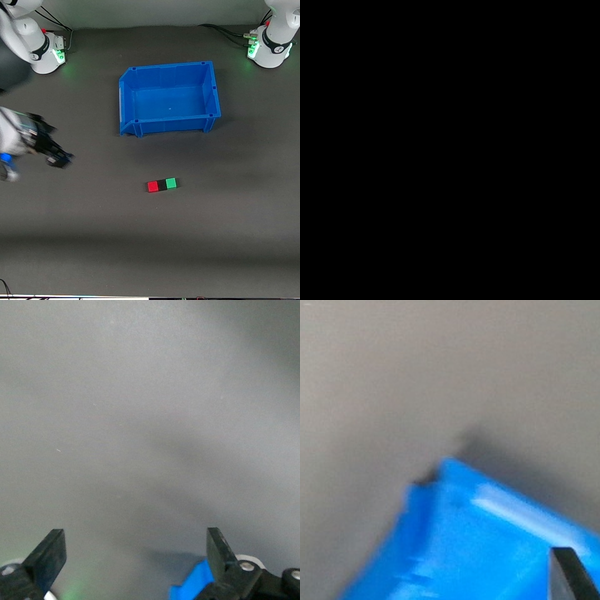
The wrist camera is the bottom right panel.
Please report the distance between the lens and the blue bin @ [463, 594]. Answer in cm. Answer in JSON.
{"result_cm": 66.5}
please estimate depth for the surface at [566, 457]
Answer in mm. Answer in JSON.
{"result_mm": 608}
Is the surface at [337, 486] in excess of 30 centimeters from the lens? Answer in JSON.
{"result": true}
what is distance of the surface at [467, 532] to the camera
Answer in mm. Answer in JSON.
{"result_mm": 614}
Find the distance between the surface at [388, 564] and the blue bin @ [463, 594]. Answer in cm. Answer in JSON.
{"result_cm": 17.7}
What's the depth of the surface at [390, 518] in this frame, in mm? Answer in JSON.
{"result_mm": 611}
